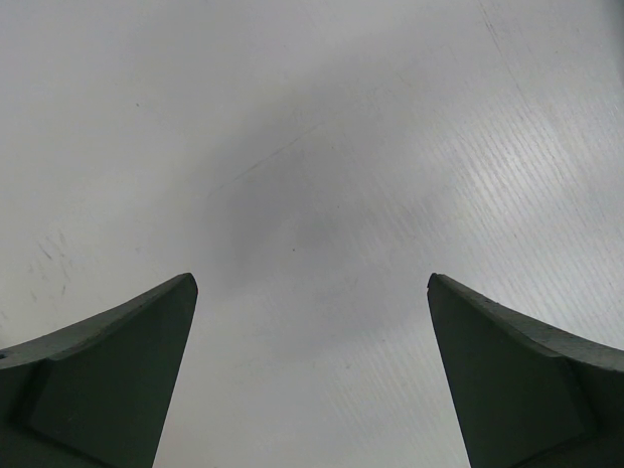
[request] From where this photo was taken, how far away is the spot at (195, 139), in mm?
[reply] around 248 millimeters
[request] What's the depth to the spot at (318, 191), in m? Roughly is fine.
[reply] around 0.24 meters
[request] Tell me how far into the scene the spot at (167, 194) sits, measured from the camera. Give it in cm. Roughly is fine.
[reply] around 26 centimeters
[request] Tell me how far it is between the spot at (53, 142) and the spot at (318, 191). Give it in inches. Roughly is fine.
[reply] around 7 inches
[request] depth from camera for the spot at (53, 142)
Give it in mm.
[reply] around 271 millimeters
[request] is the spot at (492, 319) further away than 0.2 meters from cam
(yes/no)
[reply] no
